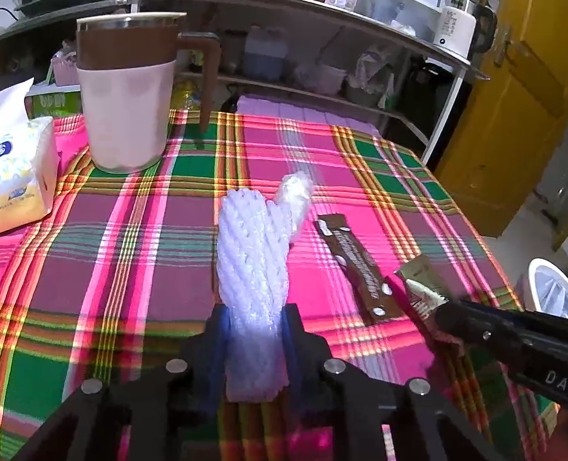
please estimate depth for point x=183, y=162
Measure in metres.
Roughly 0.241 metres from the viewpoint.
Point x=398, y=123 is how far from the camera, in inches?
It's 44.6 inches away.
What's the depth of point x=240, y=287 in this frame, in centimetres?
The camera is 12.1 centimetres from point x=240, y=287.
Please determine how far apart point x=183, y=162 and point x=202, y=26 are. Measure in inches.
Roughly 35.4 inches.
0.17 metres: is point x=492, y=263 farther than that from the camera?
yes
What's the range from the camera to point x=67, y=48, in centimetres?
54.6 centimetres, roughly.
